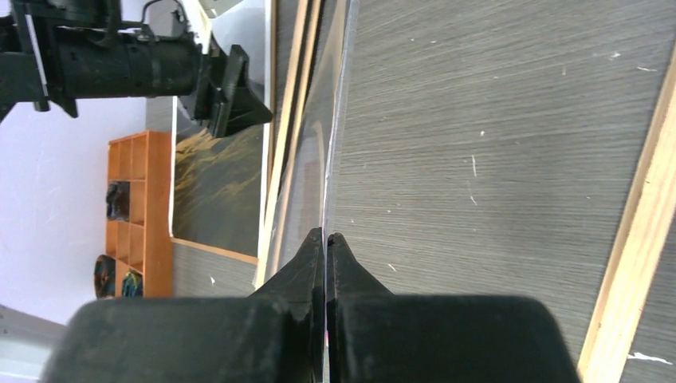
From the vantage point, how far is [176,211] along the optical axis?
624 millimetres

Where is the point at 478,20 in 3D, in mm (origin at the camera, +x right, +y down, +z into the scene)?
(111, -134, 261)

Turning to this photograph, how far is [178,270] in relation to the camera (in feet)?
2.033

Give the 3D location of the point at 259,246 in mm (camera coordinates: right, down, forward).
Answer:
(-96, 65, 447)

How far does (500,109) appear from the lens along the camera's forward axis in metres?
0.250

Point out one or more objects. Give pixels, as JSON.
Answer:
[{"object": "clear pane", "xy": [339, 119]}]

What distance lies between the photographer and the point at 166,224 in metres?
0.626

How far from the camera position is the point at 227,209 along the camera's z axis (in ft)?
1.659

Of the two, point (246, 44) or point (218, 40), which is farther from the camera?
point (218, 40)

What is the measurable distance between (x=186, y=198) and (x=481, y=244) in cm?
50.5

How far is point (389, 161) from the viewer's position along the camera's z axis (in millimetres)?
314

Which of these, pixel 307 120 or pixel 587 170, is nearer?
pixel 587 170

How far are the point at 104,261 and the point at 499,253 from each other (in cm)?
79.1

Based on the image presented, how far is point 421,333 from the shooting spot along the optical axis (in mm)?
32

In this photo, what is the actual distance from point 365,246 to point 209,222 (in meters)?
0.310

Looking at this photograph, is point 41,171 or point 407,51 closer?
point 407,51

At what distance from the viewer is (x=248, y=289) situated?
0.467m

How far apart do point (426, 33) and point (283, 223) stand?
0.829 feet
